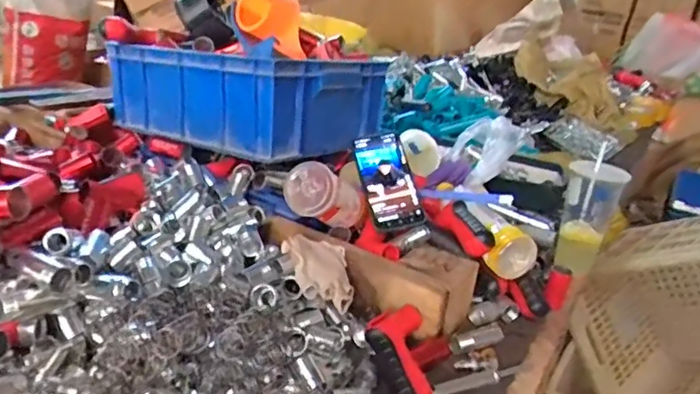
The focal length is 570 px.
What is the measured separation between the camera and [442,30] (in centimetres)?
204.6

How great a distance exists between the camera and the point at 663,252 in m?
1.180

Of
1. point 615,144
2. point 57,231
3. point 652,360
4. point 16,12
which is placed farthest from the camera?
point 16,12

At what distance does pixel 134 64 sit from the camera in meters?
0.925

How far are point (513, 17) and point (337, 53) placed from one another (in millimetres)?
1286

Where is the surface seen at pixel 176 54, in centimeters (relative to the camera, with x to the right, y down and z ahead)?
(-26.2, -21.6, 86.3)

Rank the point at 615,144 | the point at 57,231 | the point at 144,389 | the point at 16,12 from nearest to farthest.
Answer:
the point at 144,389 → the point at 57,231 → the point at 615,144 → the point at 16,12

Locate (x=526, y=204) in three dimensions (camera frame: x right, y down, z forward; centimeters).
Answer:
(33.4, 1.4, 107.5)

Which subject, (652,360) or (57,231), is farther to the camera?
(652,360)

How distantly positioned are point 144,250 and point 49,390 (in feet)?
0.664

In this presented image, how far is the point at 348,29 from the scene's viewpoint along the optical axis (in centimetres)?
260.6

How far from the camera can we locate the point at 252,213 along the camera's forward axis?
0.780 metres

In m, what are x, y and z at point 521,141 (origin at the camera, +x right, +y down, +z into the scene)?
(0.263, -0.084, 0.872)

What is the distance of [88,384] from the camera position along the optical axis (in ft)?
1.586

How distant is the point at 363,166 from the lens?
82.4 cm

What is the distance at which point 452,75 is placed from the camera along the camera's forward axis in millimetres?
1626

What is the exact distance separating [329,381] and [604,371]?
904 millimetres

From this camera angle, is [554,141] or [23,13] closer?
[554,141]

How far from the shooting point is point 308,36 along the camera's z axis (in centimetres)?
92.0

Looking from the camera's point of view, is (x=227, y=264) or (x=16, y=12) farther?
(x=16, y=12)

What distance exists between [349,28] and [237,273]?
212.9cm

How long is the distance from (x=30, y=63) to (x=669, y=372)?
2.633 meters

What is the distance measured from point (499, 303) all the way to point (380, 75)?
404 mm
